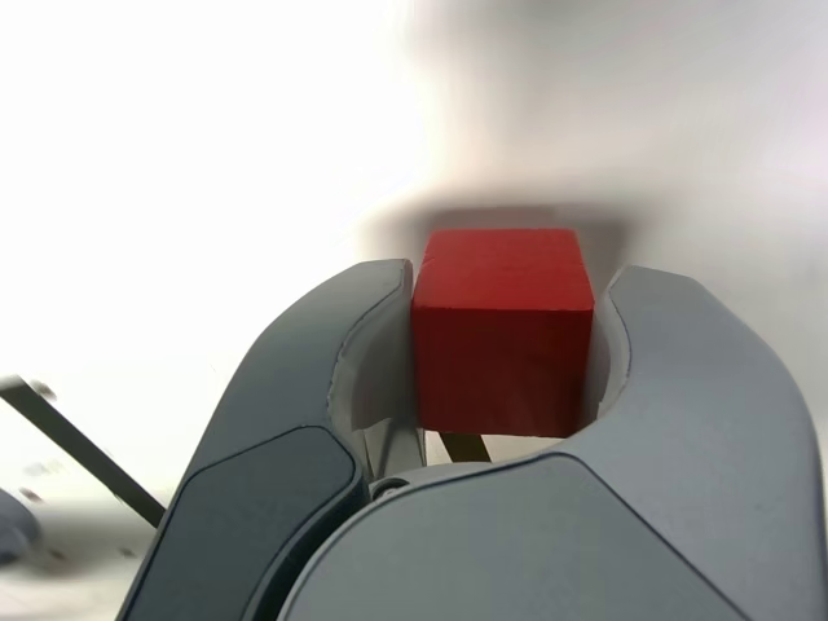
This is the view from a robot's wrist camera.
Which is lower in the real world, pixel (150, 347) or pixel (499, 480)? pixel (150, 347)
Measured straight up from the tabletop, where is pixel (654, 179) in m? roughly 0.000 m
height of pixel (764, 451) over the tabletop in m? roughly 0.110 m
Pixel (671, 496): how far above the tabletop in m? roughly 0.117 m
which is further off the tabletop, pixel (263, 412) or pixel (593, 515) pixel (593, 515)
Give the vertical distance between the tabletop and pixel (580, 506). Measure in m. roughly 0.118 m
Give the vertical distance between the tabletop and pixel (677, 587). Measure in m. roughly 0.127 m
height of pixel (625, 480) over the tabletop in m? roughly 0.115 m
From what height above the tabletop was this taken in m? roughly 0.151 m
